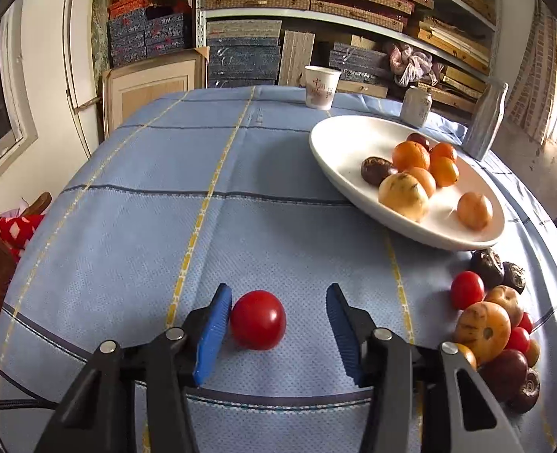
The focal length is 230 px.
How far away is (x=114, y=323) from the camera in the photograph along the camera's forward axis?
0.383 ft

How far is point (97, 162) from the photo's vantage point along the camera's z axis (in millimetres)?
235

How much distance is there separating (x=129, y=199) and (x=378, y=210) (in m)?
0.223

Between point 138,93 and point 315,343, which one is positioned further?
point 138,93

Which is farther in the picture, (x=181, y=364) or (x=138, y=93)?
(x=138, y=93)

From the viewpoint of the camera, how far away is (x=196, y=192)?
21.2cm

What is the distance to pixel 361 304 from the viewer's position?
14.4cm

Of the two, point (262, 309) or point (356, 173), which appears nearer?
point (262, 309)

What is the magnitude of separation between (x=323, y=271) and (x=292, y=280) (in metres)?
0.024

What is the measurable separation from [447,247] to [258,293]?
0.150 meters

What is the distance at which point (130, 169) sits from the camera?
230 millimetres

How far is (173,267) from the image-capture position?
0.154 metres

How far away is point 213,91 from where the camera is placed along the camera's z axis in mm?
475

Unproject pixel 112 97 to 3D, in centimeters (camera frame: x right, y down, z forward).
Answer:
(-92.5, -72.8, 91.8)

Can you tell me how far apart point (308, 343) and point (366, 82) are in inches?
54.85

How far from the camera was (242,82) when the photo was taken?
110.5 centimetres

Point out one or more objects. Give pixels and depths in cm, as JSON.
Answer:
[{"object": "red tomato", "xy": [258, 319], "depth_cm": 10.5}, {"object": "bench", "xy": [129, 216], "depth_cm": 18.2}]

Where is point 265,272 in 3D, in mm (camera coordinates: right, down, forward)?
(-9, 31, 159)
